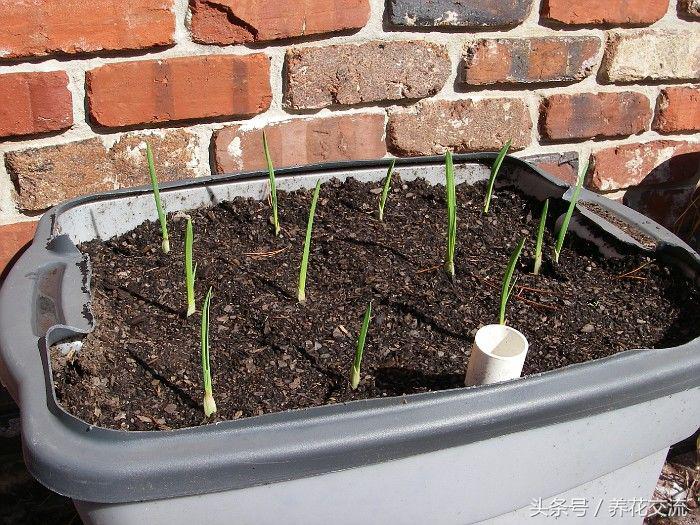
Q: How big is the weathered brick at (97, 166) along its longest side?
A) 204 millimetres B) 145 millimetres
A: A)
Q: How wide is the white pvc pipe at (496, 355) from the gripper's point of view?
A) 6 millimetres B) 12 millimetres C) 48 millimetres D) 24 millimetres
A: C)
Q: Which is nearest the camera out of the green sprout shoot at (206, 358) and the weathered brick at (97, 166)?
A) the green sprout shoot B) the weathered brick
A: A)
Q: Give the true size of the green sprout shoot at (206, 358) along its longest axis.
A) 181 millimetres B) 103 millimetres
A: B)
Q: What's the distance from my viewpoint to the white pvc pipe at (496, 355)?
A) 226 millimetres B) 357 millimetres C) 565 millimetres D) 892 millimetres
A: D)
